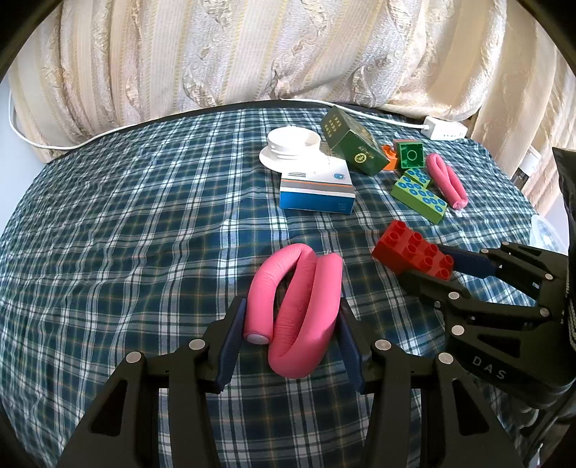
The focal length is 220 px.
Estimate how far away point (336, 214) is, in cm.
19.0
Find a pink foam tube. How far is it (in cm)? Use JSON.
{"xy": [442, 174], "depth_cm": 20.7}
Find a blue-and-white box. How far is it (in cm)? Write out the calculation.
Position in the image: (324, 187)
Opposite edges: (281, 180), (353, 186)
Size in pixels = sqrt((353 - 281)**2 + (186 - 180)**2) = 72 px
Real size ~ 6.3 cm
Distance = focal length * real size / size in pixels = 220 * 6.3 / 72 = 19.2 cm
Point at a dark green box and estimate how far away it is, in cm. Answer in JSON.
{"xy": [349, 140], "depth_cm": 19.1}
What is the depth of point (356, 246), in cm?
16.7
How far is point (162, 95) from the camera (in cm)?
31.2
